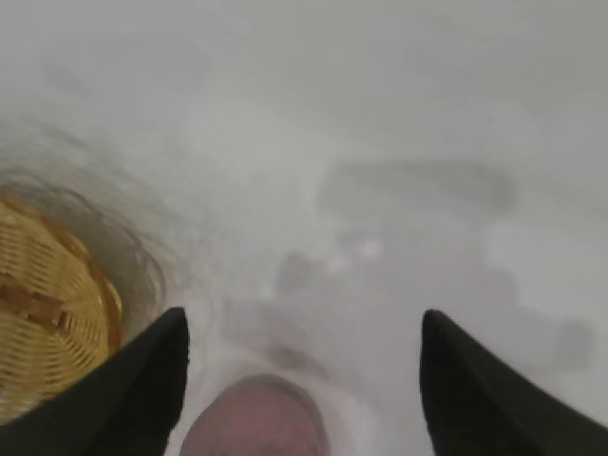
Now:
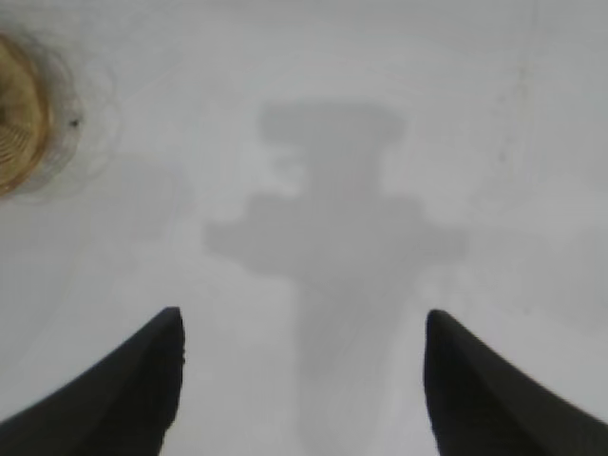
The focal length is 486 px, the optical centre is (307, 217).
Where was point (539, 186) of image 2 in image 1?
out of view
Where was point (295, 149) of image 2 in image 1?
out of view
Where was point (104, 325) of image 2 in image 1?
out of view
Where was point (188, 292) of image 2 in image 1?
out of view
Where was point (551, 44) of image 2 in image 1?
out of view
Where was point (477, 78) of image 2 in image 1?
out of view
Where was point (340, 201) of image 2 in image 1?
out of view
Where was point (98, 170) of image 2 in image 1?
hidden
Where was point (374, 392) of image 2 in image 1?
out of view
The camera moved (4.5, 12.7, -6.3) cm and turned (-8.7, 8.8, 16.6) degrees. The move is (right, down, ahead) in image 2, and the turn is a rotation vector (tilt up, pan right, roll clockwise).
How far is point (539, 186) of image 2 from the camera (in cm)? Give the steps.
Match in image 1: out of view, so can't triangulate
Estimated depth ≈ 32.5 cm
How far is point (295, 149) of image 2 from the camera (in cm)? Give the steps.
Match in image 1: out of view, so can't triangulate
Estimated depth ≈ 32.1 cm
